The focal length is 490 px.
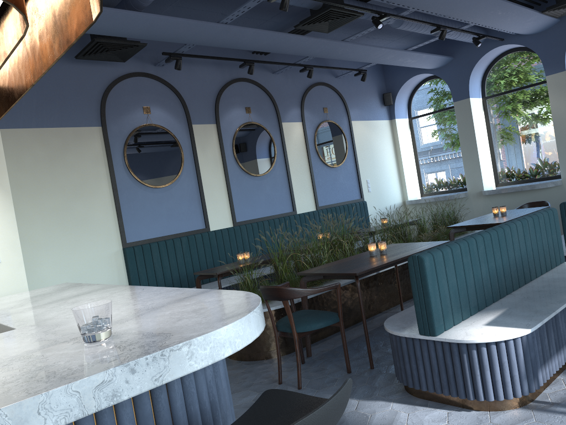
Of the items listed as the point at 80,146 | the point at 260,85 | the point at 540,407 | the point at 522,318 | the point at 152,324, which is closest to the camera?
the point at 152,324

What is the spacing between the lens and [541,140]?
8.50 m

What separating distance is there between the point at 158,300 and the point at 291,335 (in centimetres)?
198

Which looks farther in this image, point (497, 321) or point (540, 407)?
point (497, 321)

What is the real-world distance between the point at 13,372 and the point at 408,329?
2493 mm

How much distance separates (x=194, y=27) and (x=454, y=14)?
332cm

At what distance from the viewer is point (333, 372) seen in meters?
3.90

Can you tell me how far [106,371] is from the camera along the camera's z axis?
1.09 metres

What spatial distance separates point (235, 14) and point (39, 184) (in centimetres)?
290

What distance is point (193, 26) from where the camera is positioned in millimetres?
5323

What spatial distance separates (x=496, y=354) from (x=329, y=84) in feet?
22.6

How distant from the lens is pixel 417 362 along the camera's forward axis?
10.2 feet

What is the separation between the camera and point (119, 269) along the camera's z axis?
6.05 m

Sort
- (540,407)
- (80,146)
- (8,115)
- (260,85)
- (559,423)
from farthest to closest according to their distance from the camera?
(260,85) > (80,146) > (8,115) > (540,407) > (559,423)

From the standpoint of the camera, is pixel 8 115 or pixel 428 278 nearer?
pixel 428 278

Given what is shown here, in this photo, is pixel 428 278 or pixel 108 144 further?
pixel 108 144

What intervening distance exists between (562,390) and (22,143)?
18.2 ft

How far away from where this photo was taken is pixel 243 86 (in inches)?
300

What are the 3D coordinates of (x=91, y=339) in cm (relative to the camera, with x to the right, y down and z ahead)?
(-54, 35, 137)

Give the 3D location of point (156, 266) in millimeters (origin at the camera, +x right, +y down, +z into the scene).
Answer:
(-1629, 692, 6295)

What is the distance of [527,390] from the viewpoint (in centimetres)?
281

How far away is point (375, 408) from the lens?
10.3 feet

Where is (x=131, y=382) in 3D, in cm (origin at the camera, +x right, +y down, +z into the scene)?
(-35, 39, 113)
